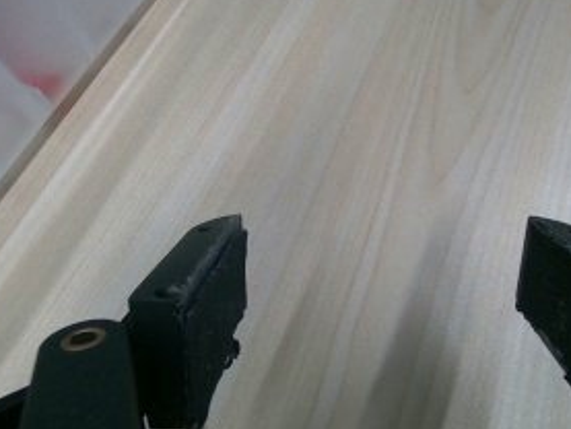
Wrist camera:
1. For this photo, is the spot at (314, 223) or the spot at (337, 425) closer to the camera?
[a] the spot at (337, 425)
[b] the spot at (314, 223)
a
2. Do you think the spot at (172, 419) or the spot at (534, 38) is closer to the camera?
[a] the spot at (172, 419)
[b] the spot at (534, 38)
a
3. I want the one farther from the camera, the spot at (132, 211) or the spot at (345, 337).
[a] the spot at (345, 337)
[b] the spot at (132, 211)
b
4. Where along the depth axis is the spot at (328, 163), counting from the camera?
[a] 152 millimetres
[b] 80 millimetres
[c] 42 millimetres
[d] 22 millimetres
a
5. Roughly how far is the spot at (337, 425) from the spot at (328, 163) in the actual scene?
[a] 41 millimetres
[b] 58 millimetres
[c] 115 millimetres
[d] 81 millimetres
d
